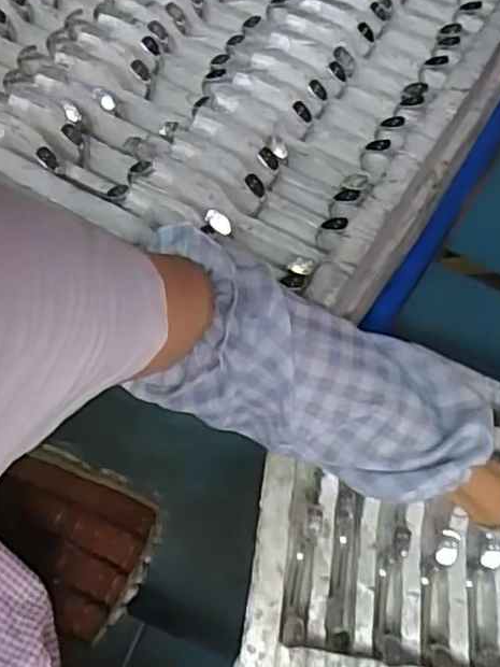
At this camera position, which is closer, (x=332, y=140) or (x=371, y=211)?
(x=371, y=211)

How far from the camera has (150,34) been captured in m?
0.667

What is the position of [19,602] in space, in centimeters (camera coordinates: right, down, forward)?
(-16.0, 18.5, 48.4)

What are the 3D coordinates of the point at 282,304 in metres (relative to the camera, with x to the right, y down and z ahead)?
(0.020, -0.019, 0.421)

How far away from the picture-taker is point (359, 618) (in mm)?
531

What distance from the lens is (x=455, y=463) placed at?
1.494 feet

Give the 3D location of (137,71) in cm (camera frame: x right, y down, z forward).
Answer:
(-11.3, -26.4, 65.5)

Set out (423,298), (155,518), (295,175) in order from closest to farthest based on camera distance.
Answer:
(295,175) → (155,518) → (423,298)

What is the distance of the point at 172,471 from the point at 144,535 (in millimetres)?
609

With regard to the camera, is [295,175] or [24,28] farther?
[24,28]

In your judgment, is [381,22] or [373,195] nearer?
[373,195]

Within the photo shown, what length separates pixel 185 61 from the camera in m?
0.681

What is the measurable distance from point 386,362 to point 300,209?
0.197m

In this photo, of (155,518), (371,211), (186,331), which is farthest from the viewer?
(155,518)

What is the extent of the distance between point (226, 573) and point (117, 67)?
87.2 cm

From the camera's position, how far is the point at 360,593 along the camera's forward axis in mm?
536

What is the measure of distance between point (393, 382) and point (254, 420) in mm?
99

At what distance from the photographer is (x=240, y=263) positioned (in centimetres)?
42.4

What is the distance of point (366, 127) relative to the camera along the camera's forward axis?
2.148 ft

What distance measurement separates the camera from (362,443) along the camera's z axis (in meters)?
0.464

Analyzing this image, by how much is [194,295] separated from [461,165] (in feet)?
1.647

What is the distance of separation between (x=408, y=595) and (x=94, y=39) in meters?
0.577

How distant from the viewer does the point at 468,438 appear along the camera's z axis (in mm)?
461
